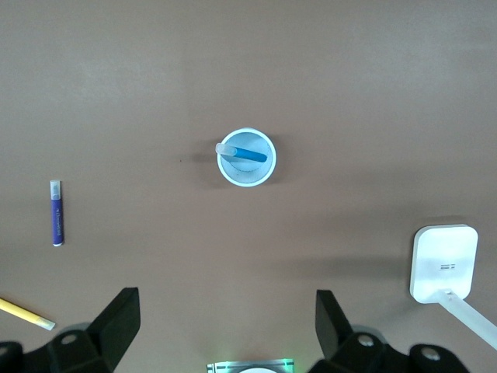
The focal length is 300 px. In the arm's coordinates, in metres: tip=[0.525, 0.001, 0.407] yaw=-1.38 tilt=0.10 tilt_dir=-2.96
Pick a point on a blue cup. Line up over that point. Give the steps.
Blue cup: pixel (246, 172)
Going straight down, the gripper lands at: (241, 180)
Error right in the image: about 0.008 m
Error up in the image: about 0.001 m
Image right, in the arm's axes = (cos(yaw), sin(yaw)) = (cos(-1.38), sin(-1.38)) = (0.190, -0.982)
Image up, in the arm's axes = (-sin(yaw), cos(yaw)) = (0.982, 0.190)
Move = error right * image right + error up * image up = 0.008 * (0.190, -0.982) + 0.001 * (0.982, 0.190) = (0.003, -0.008) m
Target = tip + move = (0.525, 0.001) + (0.003, -0.008) = (0.528, -0.007) m
Distance to move = sqrt(0.003^2 + (-0.008)^2) = 0.009 m
Lined up to begin with (within 0.02 m)? 0.009 < 0.02, so yes
